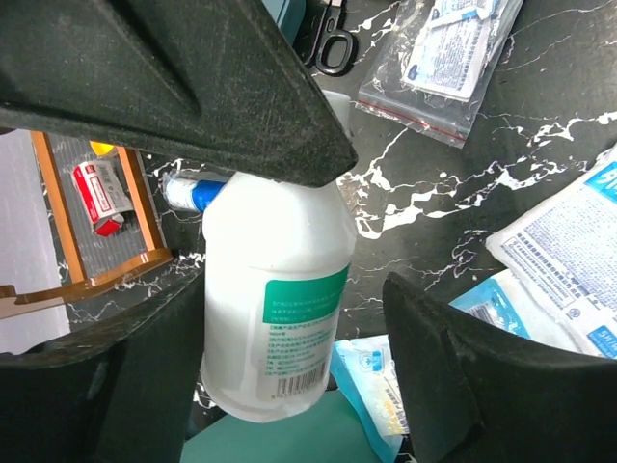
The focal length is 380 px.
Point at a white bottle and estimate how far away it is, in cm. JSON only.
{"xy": [281, 238], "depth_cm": 9.2}
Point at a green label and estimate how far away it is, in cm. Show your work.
Pixel: (303, 301)
Endpoints: (264, 305), (342, 291)
Apparent size = √((342 − 264)² + (305 − 291)²) = 79 px
Actual size ≈ 2.2 cm
Depth = focal length × actual size ÷ apparent size = 380 × 2.2 ÷ 79 = 10.6 cm
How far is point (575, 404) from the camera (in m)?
0.047
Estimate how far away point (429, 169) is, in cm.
25.8
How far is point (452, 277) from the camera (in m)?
0.257
